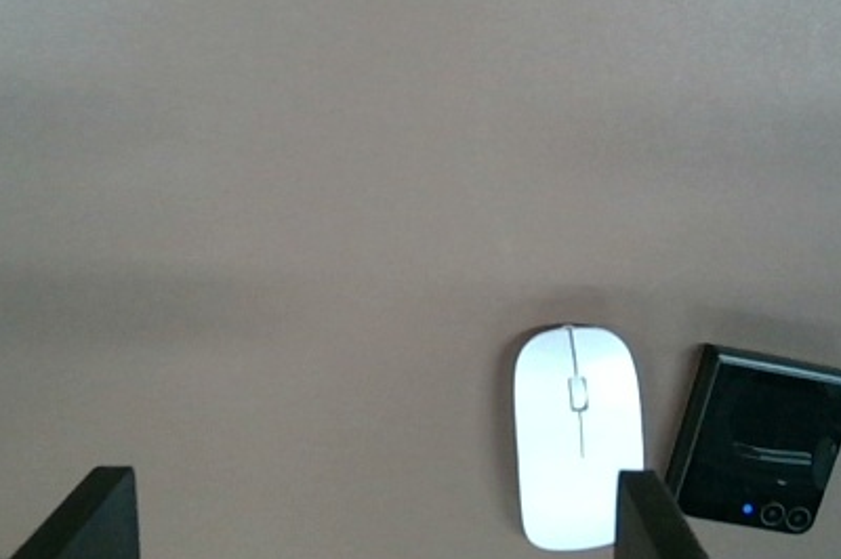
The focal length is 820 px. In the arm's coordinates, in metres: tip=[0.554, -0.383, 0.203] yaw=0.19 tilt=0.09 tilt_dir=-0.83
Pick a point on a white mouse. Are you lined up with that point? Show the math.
White mouse: at (577, 391)
Going straight down, the gripper lands at: (383, 270)
Gap right in the picture ~ 0.084 m
Gap up in the picture ~ -0.054 m
Picture right, in the arm's axes = (cos(yaw), sin(yaw)) = (cos(0.19), sin(0.19)) = (0.982, 0.189)
Picture up, in the arm's axes = (-sin(yaw), cos(yaw)) = (-0.189, 0.982)
Move = gap right * picture right + gap up * picture up = 0.084 * (0.982, 0.189) + (-0.054) * (-0.189, 0.982) = (0.093, -0.037) m
New position = tip + move = (0.554, -0.383) + (0.093, -0.037) = (0.647, -0.420) m
Distance to move = sqrt(0.093**2 + (-0.037)**2) = 0.100 m
Lined up (within 0.02 m)? 0.100 >= 0.02, so no
